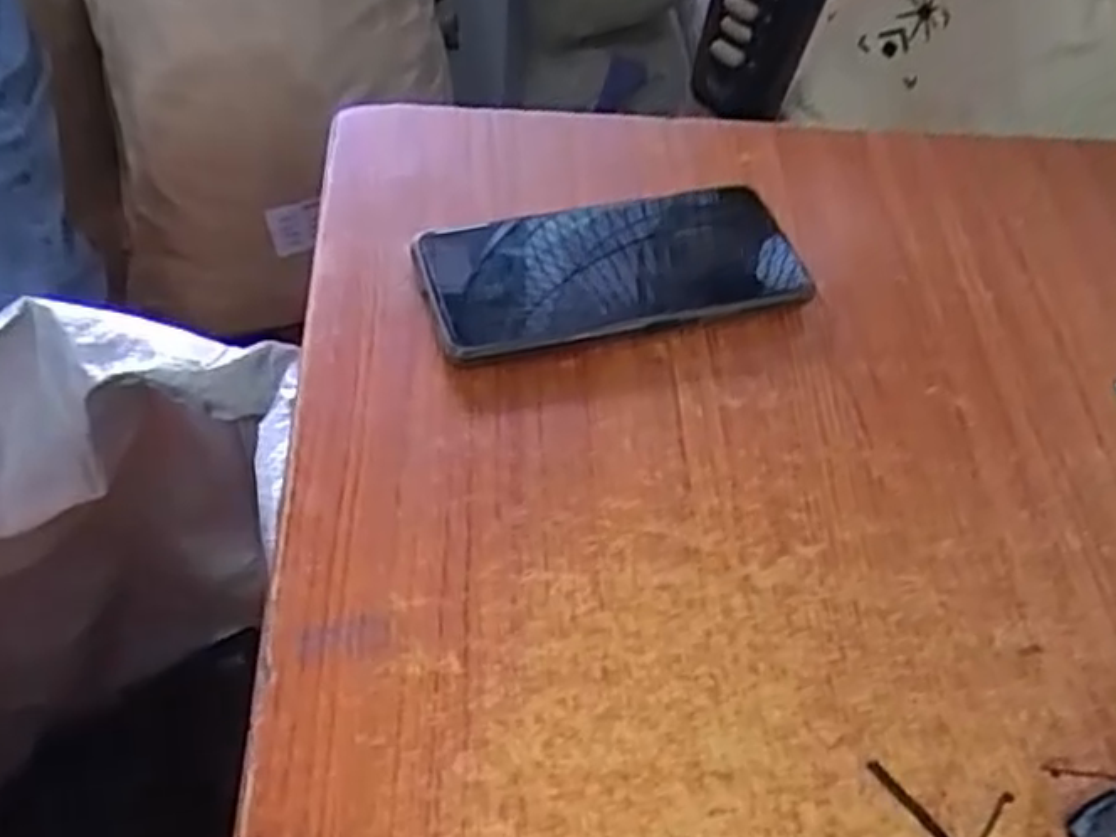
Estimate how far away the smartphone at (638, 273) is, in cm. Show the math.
Edges: (427, 303), (791, 242)
Physical size parallel to the image plane ≈ 16.8 cm
Apparent size = √((791 − 427)² + (303 − 242)²) = 369 px
Focal length ≈ 1020 px
Distance = focal length × physical size ÷ apparent size = 1020 × 16.8 ÷ 369 = 46.4 cm
